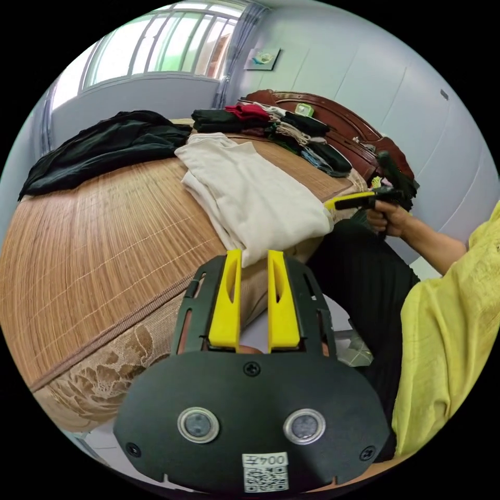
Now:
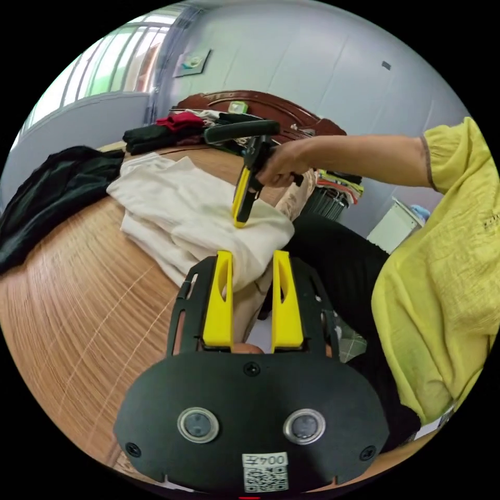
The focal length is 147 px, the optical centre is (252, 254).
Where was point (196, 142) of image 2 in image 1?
[259, 135]
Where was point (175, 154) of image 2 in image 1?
[239, 140]
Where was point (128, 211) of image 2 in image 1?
[190, 171]
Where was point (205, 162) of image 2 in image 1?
[266, 153]
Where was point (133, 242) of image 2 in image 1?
[190, 193]
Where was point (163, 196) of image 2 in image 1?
[224, 165]
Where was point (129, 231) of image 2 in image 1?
[189, 183]
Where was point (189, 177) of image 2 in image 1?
[249, 159]
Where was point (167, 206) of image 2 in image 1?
[226, 173]
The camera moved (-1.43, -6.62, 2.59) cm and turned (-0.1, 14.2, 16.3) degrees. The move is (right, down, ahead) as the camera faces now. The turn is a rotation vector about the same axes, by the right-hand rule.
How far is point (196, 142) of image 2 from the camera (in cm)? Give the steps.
Match in image 1: (259, 135)
Lens distortion: too large to triangulate
Depth by eye ≈ 95.4 cm
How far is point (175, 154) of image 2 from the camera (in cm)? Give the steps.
Match in image 1: (239, 140)
Lens distortion: too large to triangulate
Depth by eye ≈ 66.1 cm
